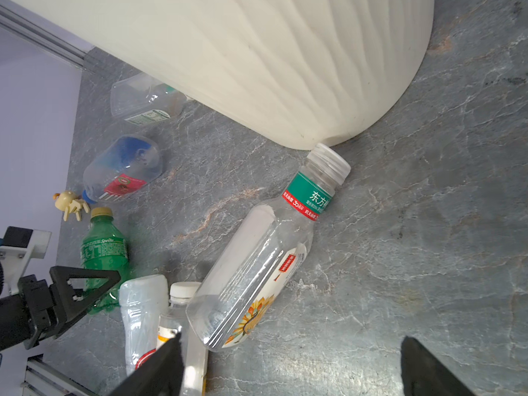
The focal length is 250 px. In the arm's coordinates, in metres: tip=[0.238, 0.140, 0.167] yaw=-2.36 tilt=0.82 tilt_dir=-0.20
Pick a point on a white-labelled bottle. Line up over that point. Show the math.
White-labelled bottle: pixel (263, 256)
Going straight down, the gripper lands at: (378, 297)
Gap right in the picture ≈ -0.082 m
Gap up in the picture ≈ 0.034 m
Picture right, in the arm's axes = (cos(yaw), sin(yaw)) = (cos(-2.36), sin(-2.36)) = (-0.710, -0.704)
Picture up, in the arm's axes = (-sin(yaw), cos(yaw)) = (0.704, -0.710)
Move = gap right · picture right + gap up · picture up = -0.082 · (-0.710, -0.704) + 0.034 · (0.704, -0.710) = (0.082, 0.034) m
Target = tip + move = (0.238, 0.140) + (0.082, 0.034) = (0.320, 0.174) m
Length of the move = √(0.082² + 0.034²) = 0.089 m
Already lined up (within 0.02 m)? 0.089 ≥ 0.02, so no
